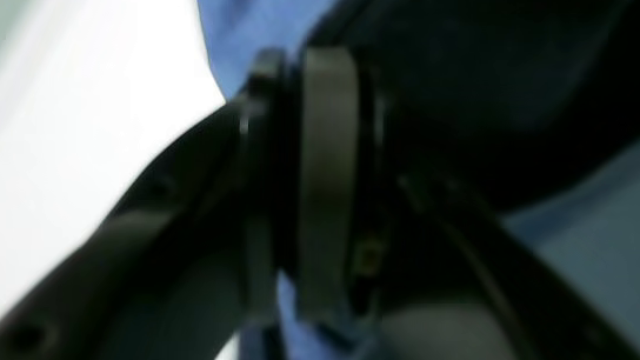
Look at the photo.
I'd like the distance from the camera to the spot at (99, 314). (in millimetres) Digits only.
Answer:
65
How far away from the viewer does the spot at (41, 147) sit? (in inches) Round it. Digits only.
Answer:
18
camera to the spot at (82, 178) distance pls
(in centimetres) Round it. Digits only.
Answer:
42
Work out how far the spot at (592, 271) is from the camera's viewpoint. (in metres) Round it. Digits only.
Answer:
0.20
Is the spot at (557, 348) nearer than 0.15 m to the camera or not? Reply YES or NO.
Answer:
YES
